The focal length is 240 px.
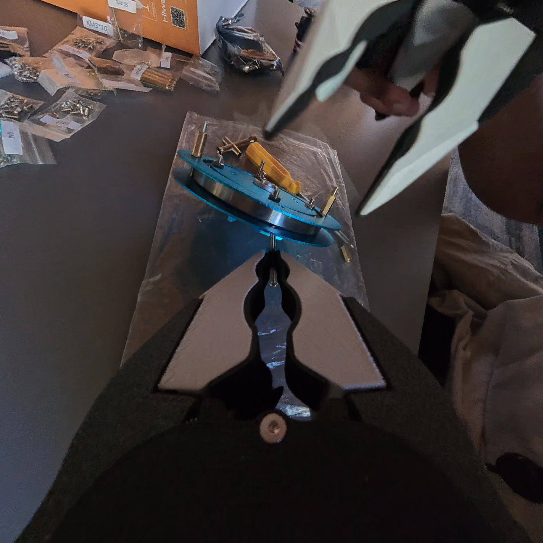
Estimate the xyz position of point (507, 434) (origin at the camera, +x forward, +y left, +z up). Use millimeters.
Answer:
(223, -227, -157)

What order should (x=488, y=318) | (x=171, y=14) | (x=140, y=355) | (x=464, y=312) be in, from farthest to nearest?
(x=464, y=312) > (x=488, y=318) > (x=171, y=14) > (x=140, y=355)

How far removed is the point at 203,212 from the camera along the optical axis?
20.8 cm

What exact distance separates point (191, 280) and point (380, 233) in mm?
190

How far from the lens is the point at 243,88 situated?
30.6 centimetres

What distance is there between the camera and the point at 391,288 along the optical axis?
214mm

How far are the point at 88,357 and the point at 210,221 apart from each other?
0.413ft

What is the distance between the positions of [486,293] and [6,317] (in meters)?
0.533

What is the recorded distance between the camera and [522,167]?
9.90 inches

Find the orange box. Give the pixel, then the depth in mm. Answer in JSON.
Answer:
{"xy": [164, 16], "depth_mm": 283}

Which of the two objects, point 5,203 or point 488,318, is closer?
point 5,203

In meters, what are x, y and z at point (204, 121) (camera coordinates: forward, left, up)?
(0.262, 0.072, 0.162)

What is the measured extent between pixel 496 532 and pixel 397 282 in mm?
199

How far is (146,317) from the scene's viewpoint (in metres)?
0.161

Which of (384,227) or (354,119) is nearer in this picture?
(384,227)

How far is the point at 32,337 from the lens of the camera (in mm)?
143

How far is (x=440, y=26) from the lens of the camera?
12.6 centimetres

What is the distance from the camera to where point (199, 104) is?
0.273 m

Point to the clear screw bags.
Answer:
(75,110)
